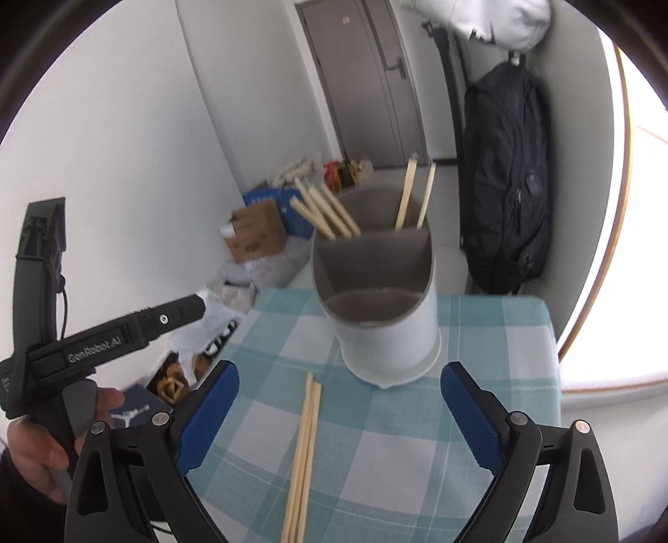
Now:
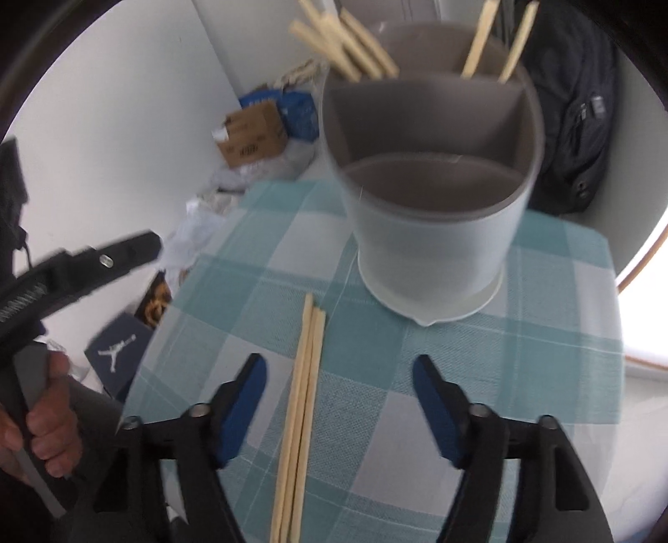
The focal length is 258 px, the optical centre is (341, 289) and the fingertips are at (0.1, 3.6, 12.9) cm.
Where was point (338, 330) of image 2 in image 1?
[330, 395]
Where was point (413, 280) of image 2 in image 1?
[371, 360]
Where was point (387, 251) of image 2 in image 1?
[353, 345]
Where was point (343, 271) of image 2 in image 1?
[333, 357]
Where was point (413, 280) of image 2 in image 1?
[371, 361]
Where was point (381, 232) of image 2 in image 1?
[351, 337]
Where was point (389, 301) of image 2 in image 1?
[361, 375]
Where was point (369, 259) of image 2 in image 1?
[346, 351]
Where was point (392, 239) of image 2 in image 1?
[354, 340]
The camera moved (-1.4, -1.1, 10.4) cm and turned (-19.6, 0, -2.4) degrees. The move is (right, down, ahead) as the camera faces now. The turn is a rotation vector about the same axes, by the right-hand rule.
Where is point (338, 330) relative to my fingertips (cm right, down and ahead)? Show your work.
Match in image 1: (330, 395)
Lens distortion: too large to triangulate
Estimated depth ≈ 19.1 cm
Right of the camera = (x - centre x) * depth / focal length = (338 - 341) * 19.1 / 258 = -0.2 cm
Down from the camera = (y - centre y) * depth / focal length = (330 - 289) * 19.1 / 258 = 3.0 cm
From the fingertips = (right, down, depth) - fingertips = (-0.2, 3.0, 19.1) - (0.1, 3.6, 12.9) = (-0.3, -0.6, 6.2) cm
Between the fingers? no
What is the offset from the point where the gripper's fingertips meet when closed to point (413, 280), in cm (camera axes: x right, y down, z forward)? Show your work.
Match in image 1: (371, 360)
Lens distortion: small
With the camera's turn undone = (371, 360) rotated by (19.6, 0, 2.4) degrees = (369, 271)
Parallax in x = 369 - 413 = -44 px
Pixels from centre = 369 - 341 = 28 px
Depth = (focal length * move right - pixels from centre * move ahead) / parallax = (258 * (-1.4) - 28 * 10.4) / (-44) = (-361.2 - 291.2) / (-44) = -652.4 / (-44) = 14.8 cm
Right of the camera = (x - centre x) * depth / focal length = (413 - 341) * 14.8 / 258 = 4.1 cm
Down from the camera = (y - centre y) * depth / focal length = (280 - 289) * 14.8 / 258 = -0.5 cm
From the fingertips = (right, down, depth) - fingertips = (4.1, -0.5, 14.8) - (0.1, 3.6, 12.9) = (4.0, -4.1, 1.9) cm
Between the fingers? no
